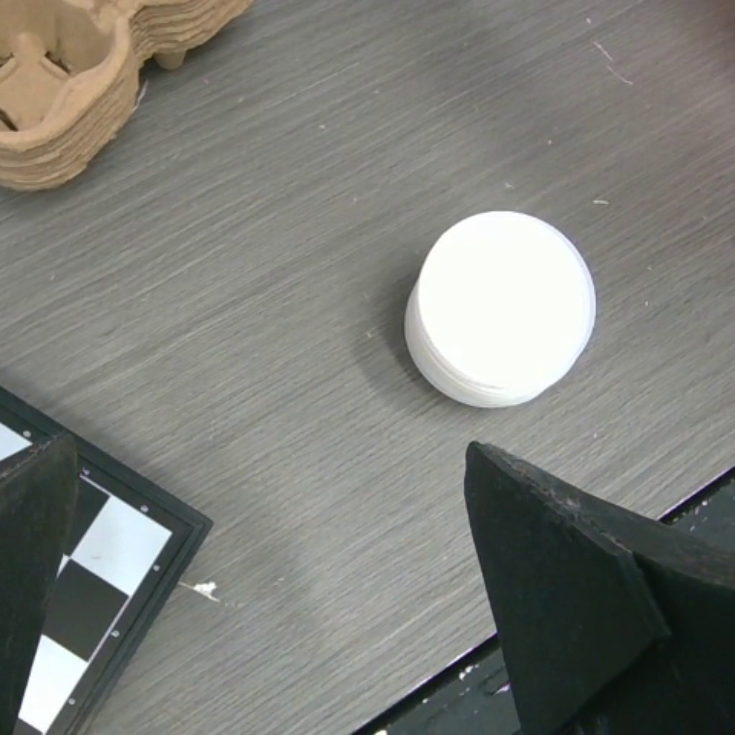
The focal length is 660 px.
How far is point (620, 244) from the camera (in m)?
0.412
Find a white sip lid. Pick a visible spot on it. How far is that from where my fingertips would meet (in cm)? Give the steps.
Where the fingertips would meet: at (269, 451), depth ~ 14.9 cm
White sip lid: at (503, 299), depth ~ 33.3 cm
Ahead = object depth - fingertip depth = 33.3 - 14.9 = 18.4 cm
Right of the fingertips ~ 11.5 cm
Down from the fingertips ~ -5.4 cm
Straight-line distance = sqrt(ahead**2 + right**2 + down**2) = sqrt(18.4**2 + 11.5**2 + (-5.4)**2) = 22.4 cm
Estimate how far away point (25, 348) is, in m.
0.364
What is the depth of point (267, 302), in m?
0.382
